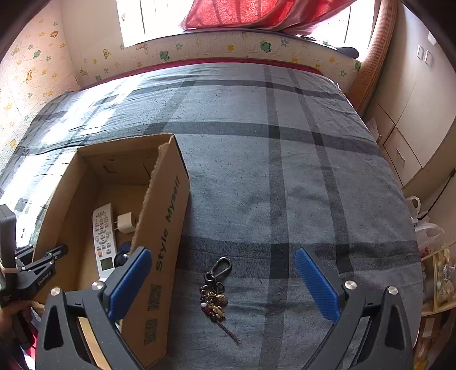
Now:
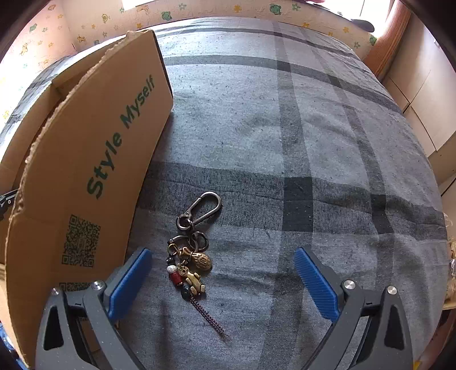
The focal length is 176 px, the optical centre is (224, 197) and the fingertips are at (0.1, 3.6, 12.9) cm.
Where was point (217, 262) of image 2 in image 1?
[231, 299]
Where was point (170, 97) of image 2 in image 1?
[188, 182]
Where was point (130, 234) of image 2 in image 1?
[173, 285]
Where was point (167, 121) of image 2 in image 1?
[188, 201]
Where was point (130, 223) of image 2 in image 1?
[173, 278]
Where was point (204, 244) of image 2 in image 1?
[222, 289]
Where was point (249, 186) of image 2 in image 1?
[248, 252]
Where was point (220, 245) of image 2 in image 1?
[232, 289]
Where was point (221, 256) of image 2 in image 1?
[233, 295]
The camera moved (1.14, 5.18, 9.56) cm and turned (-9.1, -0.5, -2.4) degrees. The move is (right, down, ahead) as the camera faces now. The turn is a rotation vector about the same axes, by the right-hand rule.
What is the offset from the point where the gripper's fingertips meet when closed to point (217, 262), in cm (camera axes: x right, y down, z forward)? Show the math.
Same point in image 1: (231, 299)
Lens distortion: large, but it mostly cancels out here
With the camera's turn undone = (231, 299) rotated by (9.1, 0.5, 2.4) degrees = (229, 265)
Disparity in x = 229 − 217 = 12 px
Pixels from centre = 229 − 224 = 5 px
Depth = (focal length × move right − pixels from centre × move ahead) ÷ disparity = (176 × 1.14 − 5 × 9.56) ÷ 12 = (200.64 − 47.8) ÷ 12 = 152.84 ÷ 12 = 12.7 cm
Right of the camera ≈ -0.5 cm
Down from the camera ≈ 5.0 cm
Offset = (right, down, depth) − fingertips = (-0.5, 5.0, 12.7) − (0.1, 3.6, 12.9) = (-0.6, 1.4, -0.2) cm
Between the fingers? maybe
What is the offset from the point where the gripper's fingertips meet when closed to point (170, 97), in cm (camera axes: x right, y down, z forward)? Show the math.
Same point in image 1: (188, 182)
Lens distortion: too large to triangulate
Estimated depth ≈ 18.7 cm
Right of the camera ≈ -6.7 cm
Down from the camera ≈ -12.5 cm
Offset = (right, down, depth) − fingertips = (-6.7, -12.5, 18.7) − (0.1, 3.6, 12.9) = (-6.8, -16.1, 5.8) cm
Between the fingers? no
